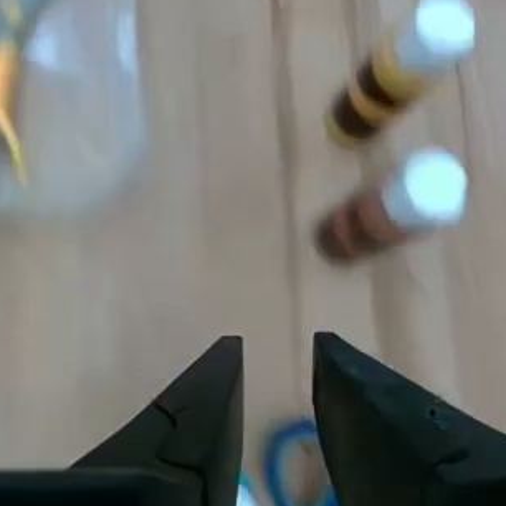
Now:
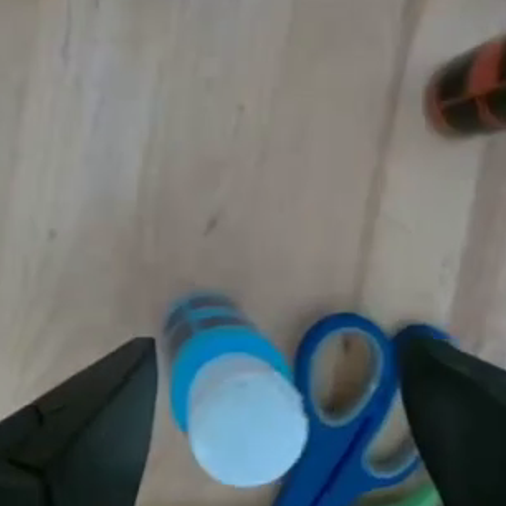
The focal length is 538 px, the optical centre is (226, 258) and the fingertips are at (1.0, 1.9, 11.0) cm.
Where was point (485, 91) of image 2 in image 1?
[345, 234]
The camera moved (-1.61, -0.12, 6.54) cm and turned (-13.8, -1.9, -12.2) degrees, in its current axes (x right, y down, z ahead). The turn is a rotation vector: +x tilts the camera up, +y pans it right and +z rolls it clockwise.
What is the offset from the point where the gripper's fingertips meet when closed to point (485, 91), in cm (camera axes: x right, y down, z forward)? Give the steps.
Same point in image 1: (345, 234)
Lens distortion: small
With the camera's turn undone = (345, 234) rotated by (13.8, 1.9, 12.2) degrees = (385, 130)
Parallax in x = 385 − 485 = -100 px
Pixels from centre = 385 − 226 = 159 px
Depth = (focal length × move right − pixels from centre × move ahead) ÷ parallax = (538 × (-1.61) − 159 × 6.54) ÷ (-100) = (-866.18 − 1039.86) ÷ (-100) = -1906.04 ÷ (-100) = 19.1 cm
Right of the camera = (x − centre x) × depth ÷ focal length = (485 − 226) × 19.1 ÷ 538 = 9.2 cm
Down from the camera = (y − centre y) × depth ÷ focal length = (91 − 258) × 19.1 ÷ 538 = -5.9 cm
Offset = (right, down, depth) − fingertips = (9.2, -5.9, 19.1) − (1.0, 1.9, 11.0) = (8.2, -7.8, 8.1) cm
Would the fingertips close on that exact spot? no
